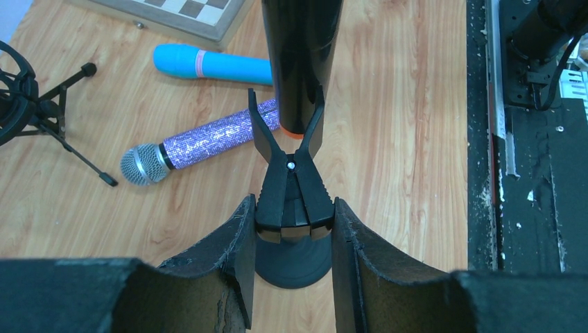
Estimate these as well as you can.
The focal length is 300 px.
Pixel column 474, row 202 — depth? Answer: ~385 millimeters
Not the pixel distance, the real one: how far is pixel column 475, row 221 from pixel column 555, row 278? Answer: ~398 millimeters
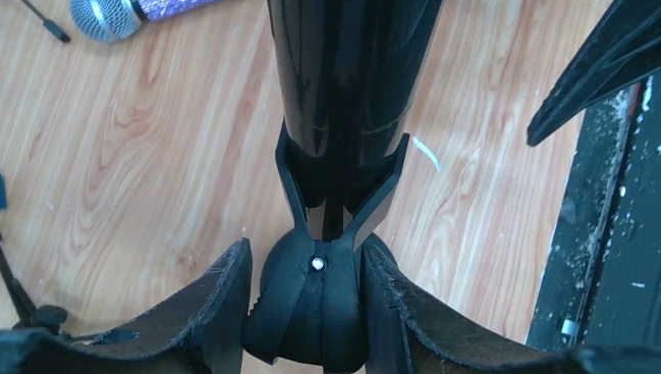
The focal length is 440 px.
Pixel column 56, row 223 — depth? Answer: ~369 millimeters
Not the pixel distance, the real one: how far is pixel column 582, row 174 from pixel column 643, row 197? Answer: ~44 millimeters
